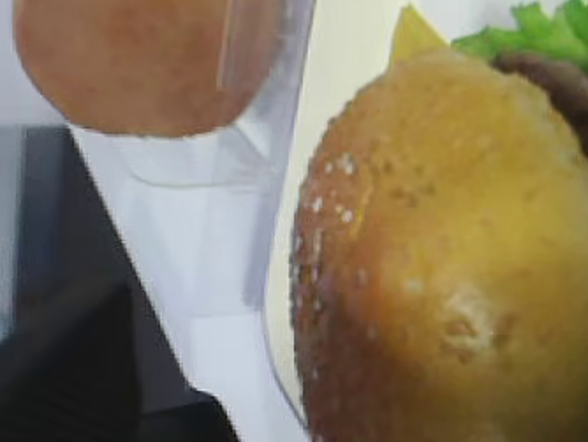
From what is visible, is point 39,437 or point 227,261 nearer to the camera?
point 39,437

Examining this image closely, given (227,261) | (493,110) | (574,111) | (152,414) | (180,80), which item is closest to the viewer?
(493,110)

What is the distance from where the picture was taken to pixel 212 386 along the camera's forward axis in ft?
1.507

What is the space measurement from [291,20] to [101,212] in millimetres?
391

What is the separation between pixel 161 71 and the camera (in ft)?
1.074

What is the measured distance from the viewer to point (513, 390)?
4.30 inches

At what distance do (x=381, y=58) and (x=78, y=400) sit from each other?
0.614 ft

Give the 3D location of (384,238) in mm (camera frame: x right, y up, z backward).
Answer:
(13, -3, -121)

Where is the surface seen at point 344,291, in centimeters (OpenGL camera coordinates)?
(0.7, -1.0, -12.9)

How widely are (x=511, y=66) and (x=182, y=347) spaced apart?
379 mm

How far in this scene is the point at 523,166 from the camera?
114 millimetres

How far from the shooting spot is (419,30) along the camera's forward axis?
0.562 feet

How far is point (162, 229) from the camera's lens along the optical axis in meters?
0.528

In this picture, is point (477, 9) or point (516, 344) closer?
point (516, 344)

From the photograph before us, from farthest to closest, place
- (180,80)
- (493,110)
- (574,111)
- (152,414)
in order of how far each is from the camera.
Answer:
(152,414)
(180,80)
(574,111)
(493,110)

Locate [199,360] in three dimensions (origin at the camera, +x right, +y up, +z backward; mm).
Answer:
(-49, -73, -473)

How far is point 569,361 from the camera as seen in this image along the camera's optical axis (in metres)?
0.109

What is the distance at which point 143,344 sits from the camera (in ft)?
1.917

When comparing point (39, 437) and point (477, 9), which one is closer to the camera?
point (39, 437)

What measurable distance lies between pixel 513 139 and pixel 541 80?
35mm

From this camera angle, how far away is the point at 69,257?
817 millimetres

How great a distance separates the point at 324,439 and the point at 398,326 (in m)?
0.030
